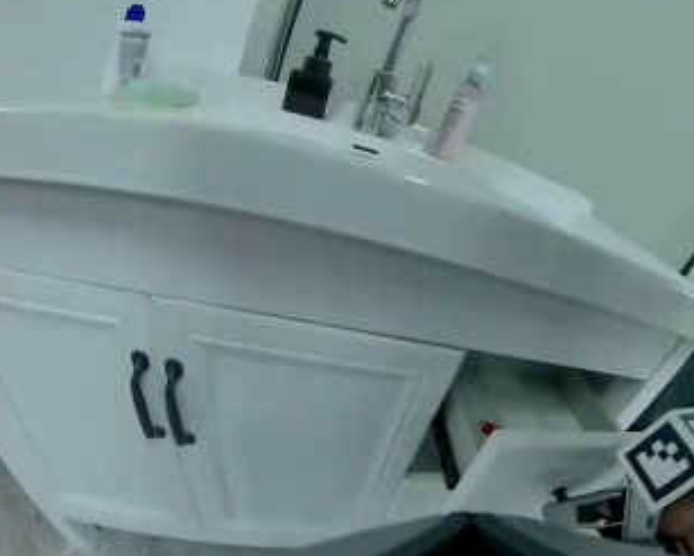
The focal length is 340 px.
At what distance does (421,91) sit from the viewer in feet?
1.736

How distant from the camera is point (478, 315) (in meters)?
0.291

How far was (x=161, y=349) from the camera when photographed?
32.2cm

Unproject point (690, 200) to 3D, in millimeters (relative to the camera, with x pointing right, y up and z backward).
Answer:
(1154, 356, -813)

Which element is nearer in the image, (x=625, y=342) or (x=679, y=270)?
(x=625, y=342)

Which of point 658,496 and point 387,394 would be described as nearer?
point 658,496

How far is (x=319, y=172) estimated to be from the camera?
212 millimetres

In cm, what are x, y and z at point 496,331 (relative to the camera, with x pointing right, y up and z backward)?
(13.9, -4.8, -29.9)

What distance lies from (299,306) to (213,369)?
0.115 m

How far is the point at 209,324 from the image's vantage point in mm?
308

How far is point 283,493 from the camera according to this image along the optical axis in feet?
1.423

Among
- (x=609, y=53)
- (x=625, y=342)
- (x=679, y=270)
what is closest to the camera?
(x=625, y=342)

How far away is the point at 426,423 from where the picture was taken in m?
0.365

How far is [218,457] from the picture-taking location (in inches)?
15.58

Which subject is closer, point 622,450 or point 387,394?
point 622,450

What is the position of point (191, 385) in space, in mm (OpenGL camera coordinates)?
(-160, -100, -341)

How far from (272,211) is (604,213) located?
3.555 feet

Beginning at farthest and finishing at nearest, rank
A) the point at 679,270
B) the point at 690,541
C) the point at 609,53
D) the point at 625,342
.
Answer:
the point at 679,270 → the point at 609,53 → the point at 625,342 → the point at 690,541

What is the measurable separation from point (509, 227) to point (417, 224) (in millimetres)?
64

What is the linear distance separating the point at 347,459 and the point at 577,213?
692mm

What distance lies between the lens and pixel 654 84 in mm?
685

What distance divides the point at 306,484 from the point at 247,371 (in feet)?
0.680

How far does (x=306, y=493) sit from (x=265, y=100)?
24.52 inches
